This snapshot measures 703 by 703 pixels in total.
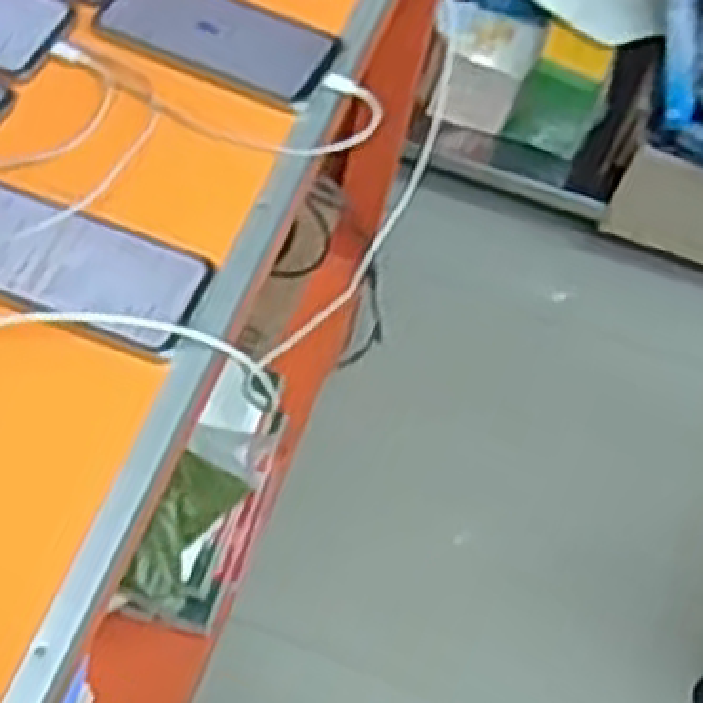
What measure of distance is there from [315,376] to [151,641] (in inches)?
15.23

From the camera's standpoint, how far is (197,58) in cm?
92.6

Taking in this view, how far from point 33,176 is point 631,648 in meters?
1.107

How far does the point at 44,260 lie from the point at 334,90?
9.56 inches

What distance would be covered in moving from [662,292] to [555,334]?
16.1 cm

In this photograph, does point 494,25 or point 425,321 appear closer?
point 494,25

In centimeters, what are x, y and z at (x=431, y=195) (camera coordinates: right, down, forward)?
(11.5, -22.7, 196.1)

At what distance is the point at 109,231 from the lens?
817mm

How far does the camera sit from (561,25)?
181.9 cm

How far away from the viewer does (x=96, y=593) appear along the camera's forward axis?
2.289 feet

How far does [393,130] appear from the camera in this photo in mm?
1492

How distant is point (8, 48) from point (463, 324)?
1.209m

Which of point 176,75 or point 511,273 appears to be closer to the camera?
point 176,75

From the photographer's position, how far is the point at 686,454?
78.06 inches

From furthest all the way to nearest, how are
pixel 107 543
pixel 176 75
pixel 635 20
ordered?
pixel 635 20 > pixel 176 75 > pixel 107 543

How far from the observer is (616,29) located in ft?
5.930

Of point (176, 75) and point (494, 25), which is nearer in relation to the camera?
point (176, 75)

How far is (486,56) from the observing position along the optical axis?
1849 mm

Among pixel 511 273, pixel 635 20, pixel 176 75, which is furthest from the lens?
pixel 511 273

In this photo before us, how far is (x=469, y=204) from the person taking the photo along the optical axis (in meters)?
1.964

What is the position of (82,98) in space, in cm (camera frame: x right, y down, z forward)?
(-18.0, -17.0, 89.1)

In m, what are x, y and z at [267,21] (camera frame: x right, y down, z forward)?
(-0.060, -0.234, 0.950)

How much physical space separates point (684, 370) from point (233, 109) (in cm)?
122.9
